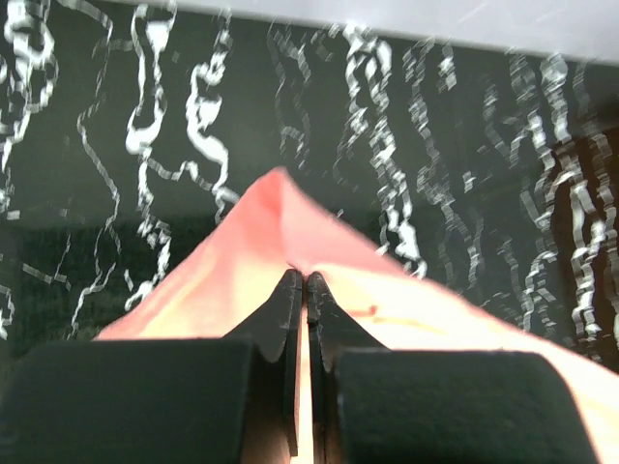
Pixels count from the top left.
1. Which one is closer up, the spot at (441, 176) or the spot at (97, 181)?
the spot at (97, 181)
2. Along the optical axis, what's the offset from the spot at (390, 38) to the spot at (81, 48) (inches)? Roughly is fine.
-3 inches
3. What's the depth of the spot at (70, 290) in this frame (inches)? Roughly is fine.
9 inches
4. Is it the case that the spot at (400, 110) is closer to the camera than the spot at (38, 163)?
no
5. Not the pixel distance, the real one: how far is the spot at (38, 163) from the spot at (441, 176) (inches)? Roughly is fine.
11 inches
